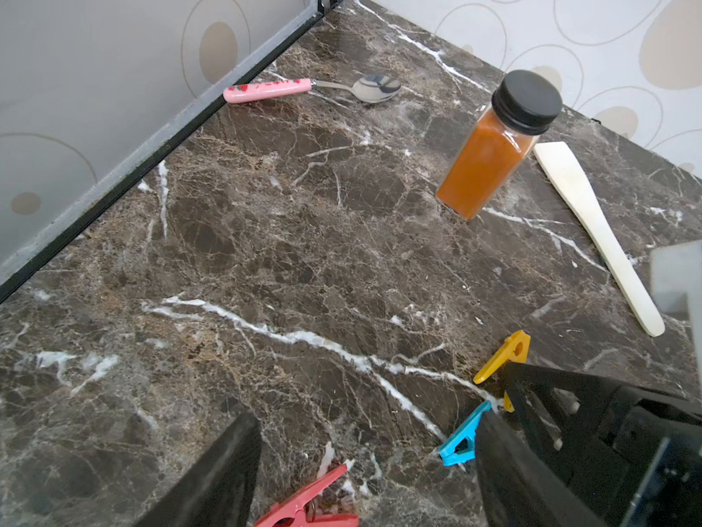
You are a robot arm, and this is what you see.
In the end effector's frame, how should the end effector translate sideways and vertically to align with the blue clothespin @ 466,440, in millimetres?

You'd move 68mm to the right and 102mm down.

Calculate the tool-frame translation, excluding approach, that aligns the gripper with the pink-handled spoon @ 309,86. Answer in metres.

Shift 0.055m to the left and 0.101m up.

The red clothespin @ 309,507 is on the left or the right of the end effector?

I'd say left.

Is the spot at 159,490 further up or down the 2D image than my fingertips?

In the 2D image, the spot at 159,490 appears further down.

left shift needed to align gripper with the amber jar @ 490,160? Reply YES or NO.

NO

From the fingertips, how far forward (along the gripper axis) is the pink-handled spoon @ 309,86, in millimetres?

269mm.

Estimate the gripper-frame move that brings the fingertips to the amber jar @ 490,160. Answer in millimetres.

In the end effector's own frame, reaching the amber jar @ 490,160 takes a move of 92mm to the right, 53mm up and 164mm forward.

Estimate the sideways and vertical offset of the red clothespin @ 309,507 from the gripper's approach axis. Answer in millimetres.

It's 33mm to the left and 109mm down in the gripper's frame.

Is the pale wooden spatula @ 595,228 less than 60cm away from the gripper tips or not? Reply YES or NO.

YES

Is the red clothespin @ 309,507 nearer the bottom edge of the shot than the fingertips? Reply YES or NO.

YES.

